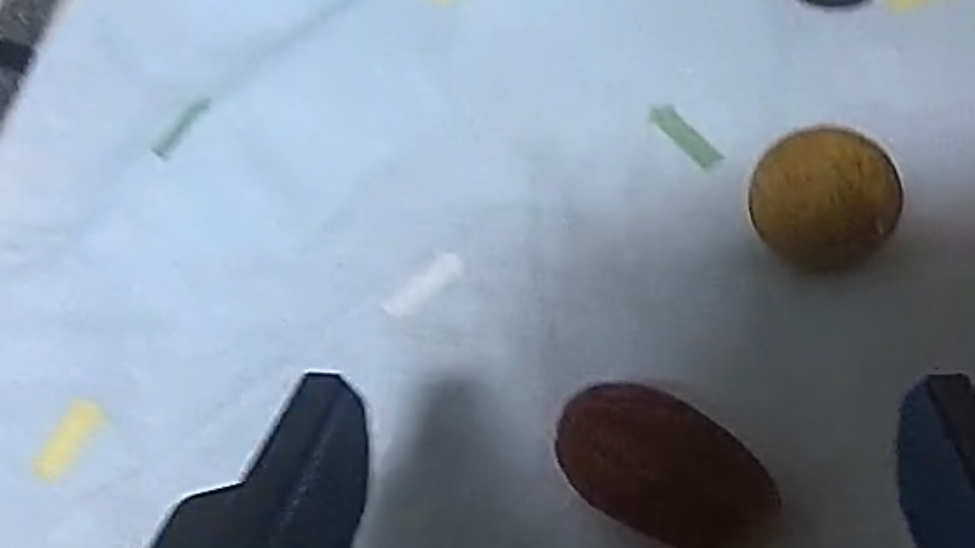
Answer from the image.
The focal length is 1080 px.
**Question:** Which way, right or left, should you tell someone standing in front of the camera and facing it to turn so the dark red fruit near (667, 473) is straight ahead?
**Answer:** Left.

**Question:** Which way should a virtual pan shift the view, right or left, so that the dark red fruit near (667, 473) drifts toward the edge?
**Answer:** Left.

